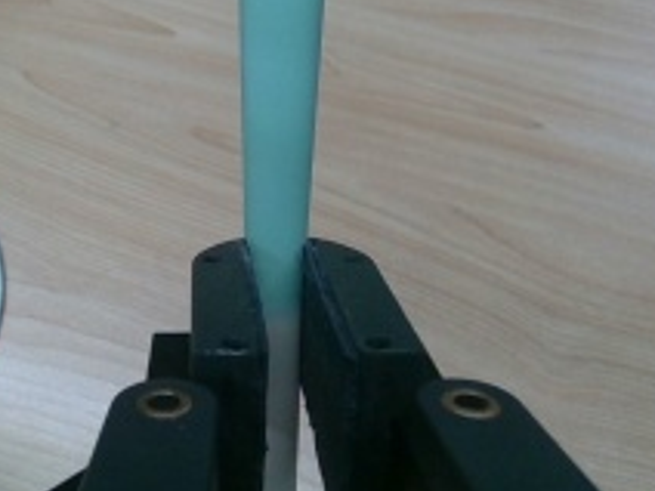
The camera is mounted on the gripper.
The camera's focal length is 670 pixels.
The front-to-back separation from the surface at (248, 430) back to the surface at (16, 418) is 14.4 cm.
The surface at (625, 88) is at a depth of 32.7 cm.
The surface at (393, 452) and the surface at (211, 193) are 21.2 cm apart.
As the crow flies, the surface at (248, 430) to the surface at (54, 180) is 22.9 cm.
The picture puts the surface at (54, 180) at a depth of 27.4 cm.
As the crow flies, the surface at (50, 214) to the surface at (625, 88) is 26.1 cm.
